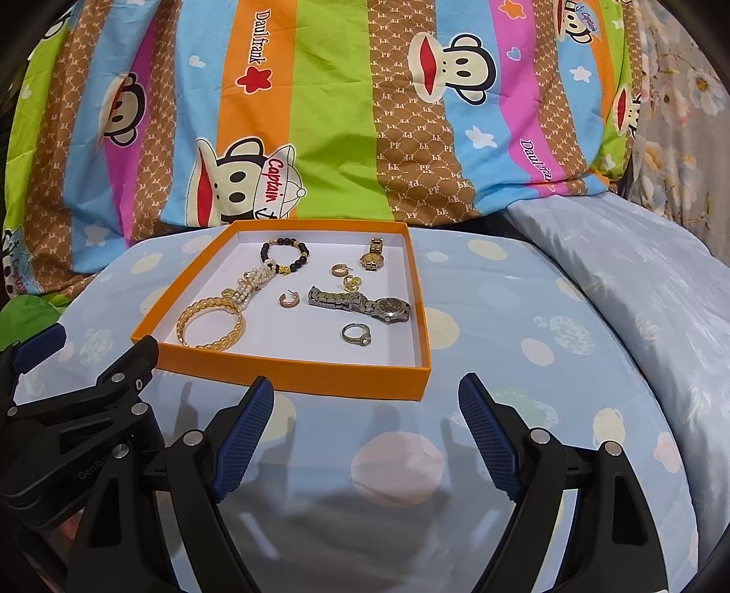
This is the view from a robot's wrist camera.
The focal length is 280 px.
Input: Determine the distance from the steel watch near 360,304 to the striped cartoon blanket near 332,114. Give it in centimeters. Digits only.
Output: 37.3
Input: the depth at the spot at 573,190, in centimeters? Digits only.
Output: 45.3
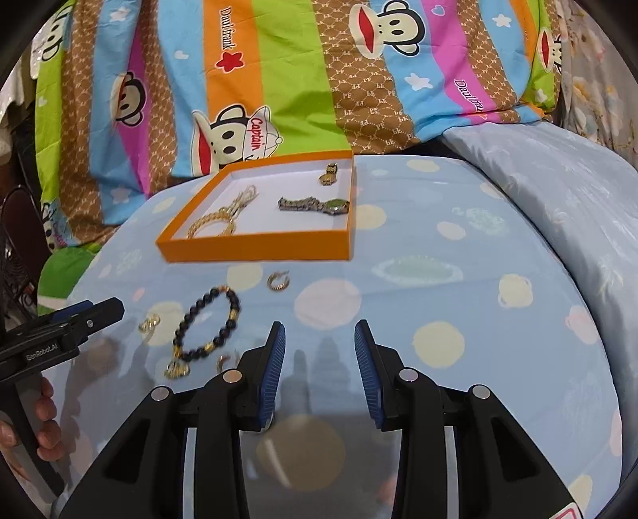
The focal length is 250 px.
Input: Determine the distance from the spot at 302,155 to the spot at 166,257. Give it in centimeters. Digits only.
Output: 24.0
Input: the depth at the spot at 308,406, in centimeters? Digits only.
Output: 12.8
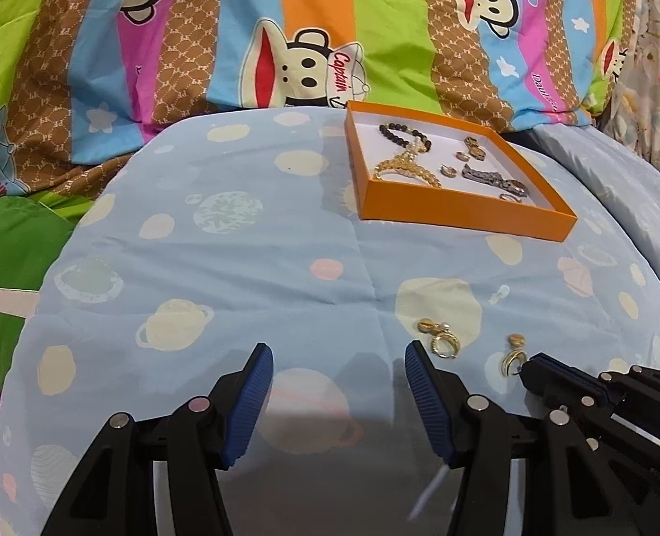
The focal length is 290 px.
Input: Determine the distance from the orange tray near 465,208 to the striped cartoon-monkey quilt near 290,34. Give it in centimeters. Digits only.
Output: 39.6
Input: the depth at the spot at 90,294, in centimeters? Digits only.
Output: 14.1
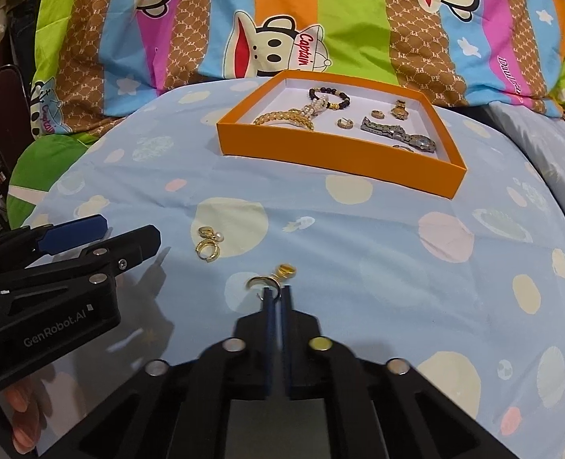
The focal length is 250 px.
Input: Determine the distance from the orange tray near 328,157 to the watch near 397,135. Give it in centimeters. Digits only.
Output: 10.5
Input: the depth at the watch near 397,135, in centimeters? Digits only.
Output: 23.0
